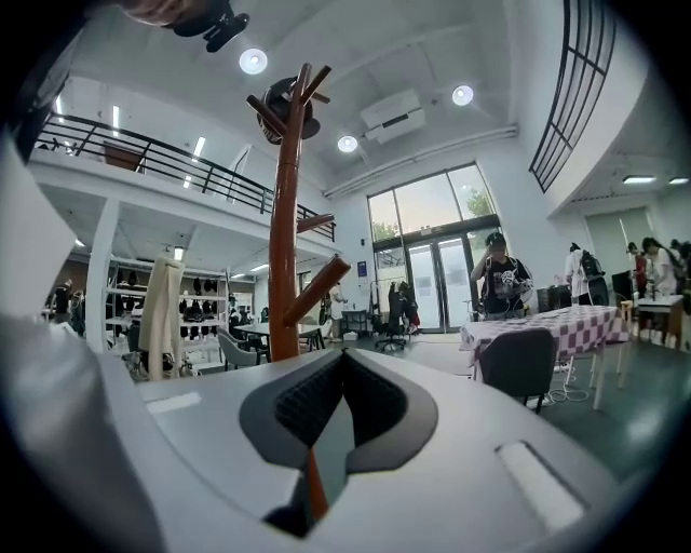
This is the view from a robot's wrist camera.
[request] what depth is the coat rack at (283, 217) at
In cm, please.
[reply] Roughly 17.6 centimetres from the viewpoint.
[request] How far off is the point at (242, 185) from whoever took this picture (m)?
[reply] I'd say 2.868 metres.
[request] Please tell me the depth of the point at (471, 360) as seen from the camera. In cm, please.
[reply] It's roughly 74.7 centimetres from the lens.
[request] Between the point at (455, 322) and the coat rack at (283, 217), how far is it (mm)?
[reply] Best guess: 4345 millimetres.
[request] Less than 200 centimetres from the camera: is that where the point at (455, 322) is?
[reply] No.
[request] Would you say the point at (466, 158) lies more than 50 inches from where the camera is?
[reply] Yes.
